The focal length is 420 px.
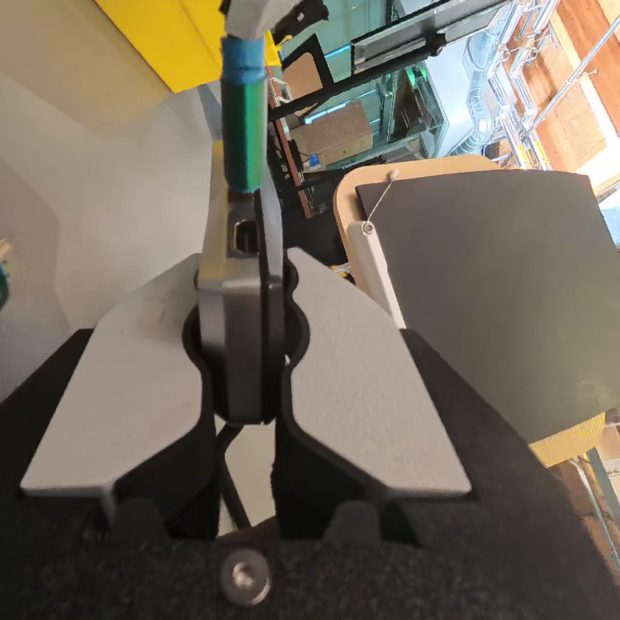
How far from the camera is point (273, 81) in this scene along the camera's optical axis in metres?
2.643

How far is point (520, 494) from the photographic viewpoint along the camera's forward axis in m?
0.069

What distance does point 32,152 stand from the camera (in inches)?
5.96

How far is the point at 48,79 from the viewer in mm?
176

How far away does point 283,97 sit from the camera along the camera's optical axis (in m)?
2.721

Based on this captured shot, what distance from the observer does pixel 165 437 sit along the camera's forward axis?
2.66 inches

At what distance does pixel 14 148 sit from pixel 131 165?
10.1 centimetres

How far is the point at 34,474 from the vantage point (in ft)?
0.196

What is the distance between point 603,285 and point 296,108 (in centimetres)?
62.5

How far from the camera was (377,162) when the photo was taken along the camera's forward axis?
1.918 m

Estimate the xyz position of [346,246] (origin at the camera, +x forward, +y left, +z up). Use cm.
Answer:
(43.7, -3.4, 6.8)

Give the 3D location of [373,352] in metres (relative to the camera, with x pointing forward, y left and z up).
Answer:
(0.091, -0.012, -0.008)

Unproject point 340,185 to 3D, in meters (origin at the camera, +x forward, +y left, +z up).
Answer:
(0.443, -0.029, 0.133)

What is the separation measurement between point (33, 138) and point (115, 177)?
0.061m

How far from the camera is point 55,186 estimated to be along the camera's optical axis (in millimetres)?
161
